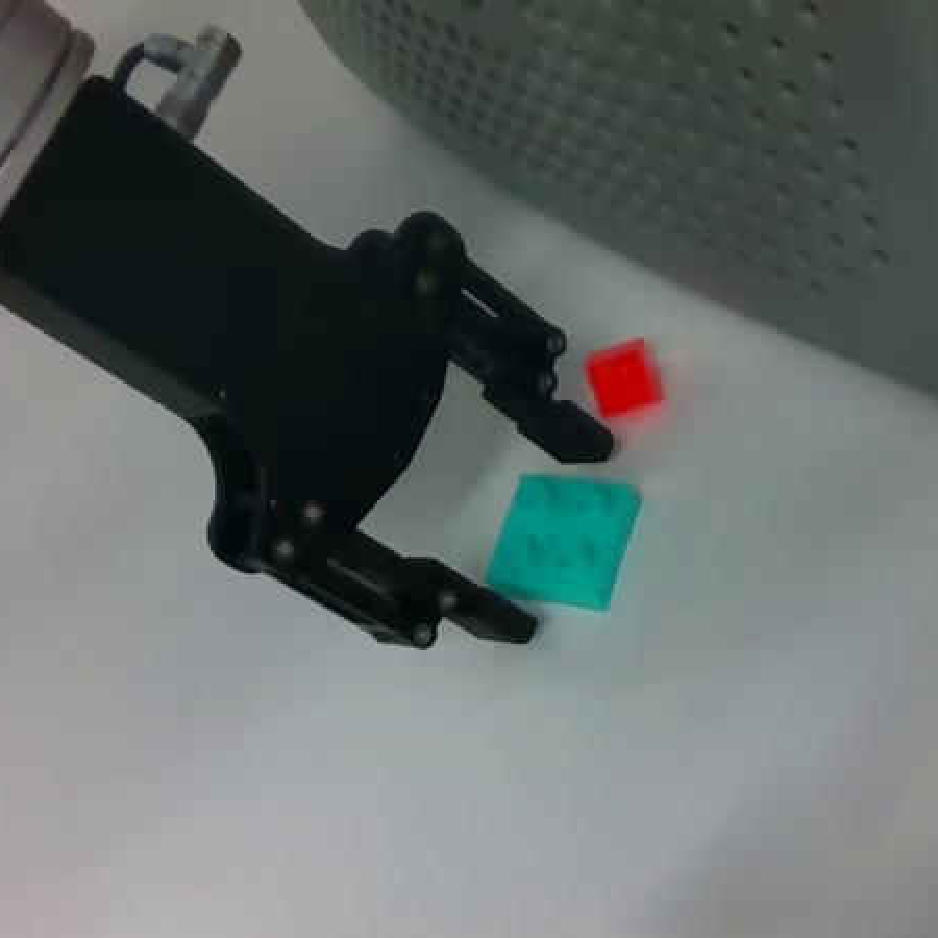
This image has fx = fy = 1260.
the red block at <624, 376> breadth: 0.7in
camera-to-teal block at <563, 536> distance: 12.2in
closer one (the red block at <624, 376>, the counter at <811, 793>): the counter
